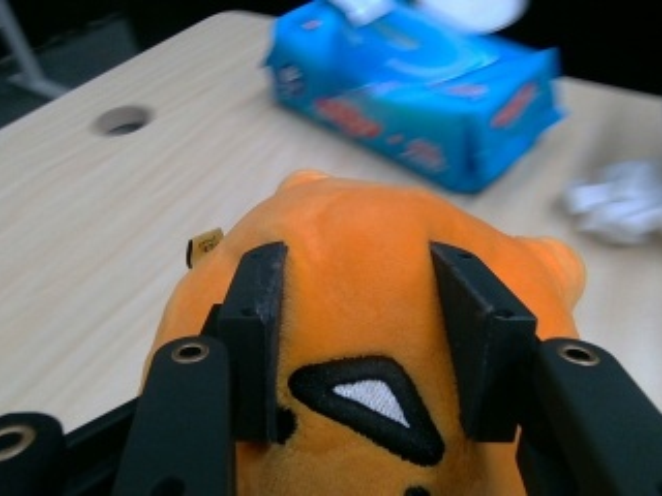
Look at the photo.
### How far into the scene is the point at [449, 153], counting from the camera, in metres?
Depth: 0.290 m.

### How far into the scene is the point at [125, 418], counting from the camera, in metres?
Depth: 0.065 m.

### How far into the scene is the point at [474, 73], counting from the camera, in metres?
Depth: 0.308 m.

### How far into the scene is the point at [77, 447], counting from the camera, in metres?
Depth: 0.060 m.

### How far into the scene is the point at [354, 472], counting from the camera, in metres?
Depth: 0.082 m.

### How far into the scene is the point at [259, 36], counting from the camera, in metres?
Depth: 0.495 m.

